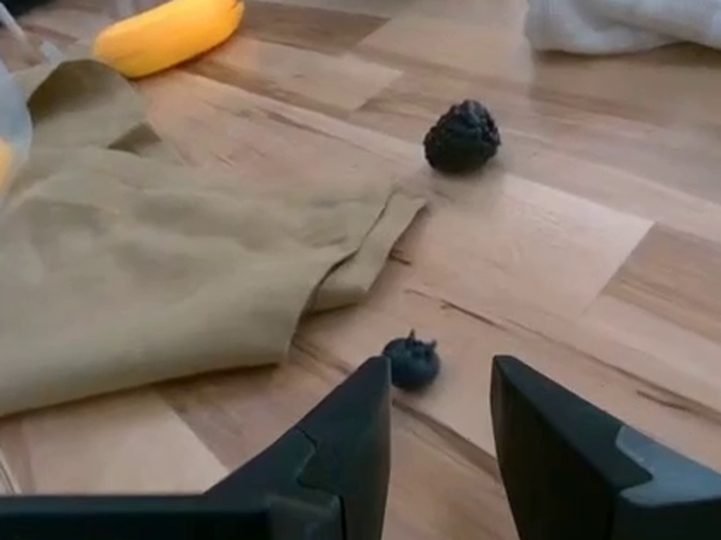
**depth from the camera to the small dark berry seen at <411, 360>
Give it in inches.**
~5.6 inches

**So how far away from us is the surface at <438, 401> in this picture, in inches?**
~5.6 inches

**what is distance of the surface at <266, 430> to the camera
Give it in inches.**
~6.0 inches

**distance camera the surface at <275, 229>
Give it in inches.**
~8.0 inches

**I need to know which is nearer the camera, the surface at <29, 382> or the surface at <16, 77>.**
the surface at <29, 382>

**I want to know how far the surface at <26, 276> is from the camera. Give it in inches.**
~9.1 inches

